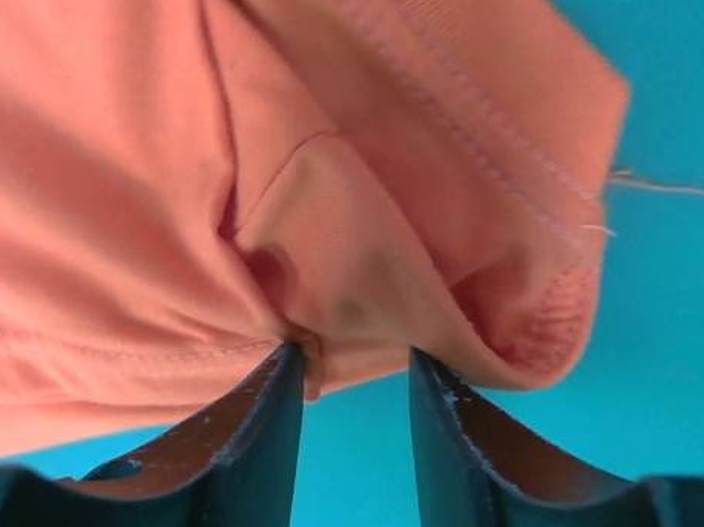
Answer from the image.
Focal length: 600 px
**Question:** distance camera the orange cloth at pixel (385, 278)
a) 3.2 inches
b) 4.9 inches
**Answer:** b

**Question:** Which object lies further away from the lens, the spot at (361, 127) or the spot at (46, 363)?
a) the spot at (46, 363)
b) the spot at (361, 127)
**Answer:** a

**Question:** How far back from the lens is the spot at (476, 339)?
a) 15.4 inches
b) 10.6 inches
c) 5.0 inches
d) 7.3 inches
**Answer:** c

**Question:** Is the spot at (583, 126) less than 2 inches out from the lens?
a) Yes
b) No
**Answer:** b

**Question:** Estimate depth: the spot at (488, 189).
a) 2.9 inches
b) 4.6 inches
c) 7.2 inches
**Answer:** b

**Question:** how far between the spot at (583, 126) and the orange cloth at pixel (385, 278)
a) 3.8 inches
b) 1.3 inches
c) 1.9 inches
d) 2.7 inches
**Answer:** c

